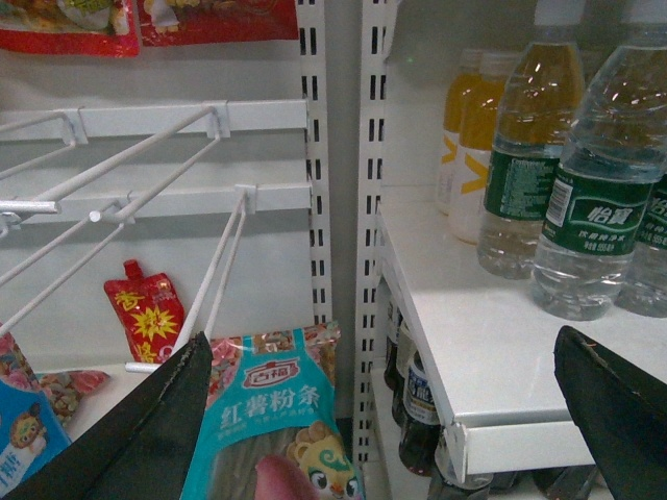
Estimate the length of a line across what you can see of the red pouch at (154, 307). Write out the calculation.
True size ≈ 8.7 cm
Edges: (121, 321), (178, 297)
Size in the image = √((178 - 121)² + (321 - 297)²) = 62 px
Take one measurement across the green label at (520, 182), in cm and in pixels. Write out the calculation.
True size ≈ 5.3 cm
Edges: (515, 219), (524, 157)
Size in the image = √((524 - 515)² + (219 - 157)²) = 63 px
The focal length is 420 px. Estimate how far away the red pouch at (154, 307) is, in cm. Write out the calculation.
Depth = focal length × true size / size in the image = 420 × 8.7 / 62 = 58.9 cm
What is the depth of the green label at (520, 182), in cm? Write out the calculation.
Depth = focal length × true size / size in the image = 420 × 5.3 / 63 = 35.3 cm
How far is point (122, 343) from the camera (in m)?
0.62
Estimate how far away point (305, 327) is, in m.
0.64
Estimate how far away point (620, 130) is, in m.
0.26
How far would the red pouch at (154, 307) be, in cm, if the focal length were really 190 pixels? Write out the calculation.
Depth = focal length × true size / size in the image = 190 × 8.7 / 62 = 26.7 cm
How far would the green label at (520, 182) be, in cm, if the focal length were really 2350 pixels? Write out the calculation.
Depth = focal length × true size / size in the image = 2350 × 5.3 / 63 = 197.7 cm
